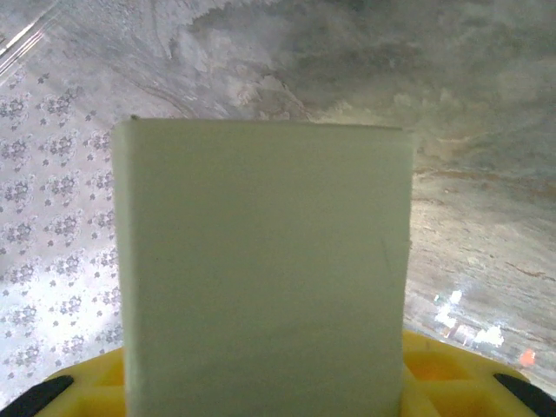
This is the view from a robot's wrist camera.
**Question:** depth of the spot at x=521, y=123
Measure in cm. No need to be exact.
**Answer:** ~7 centimetres

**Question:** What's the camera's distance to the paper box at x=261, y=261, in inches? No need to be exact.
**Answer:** ~2 inches

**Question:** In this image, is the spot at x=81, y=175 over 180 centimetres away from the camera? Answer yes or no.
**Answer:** no

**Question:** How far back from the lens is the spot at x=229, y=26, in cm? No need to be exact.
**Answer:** ~10 centimetres

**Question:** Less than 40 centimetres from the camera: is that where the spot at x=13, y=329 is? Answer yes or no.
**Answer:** no

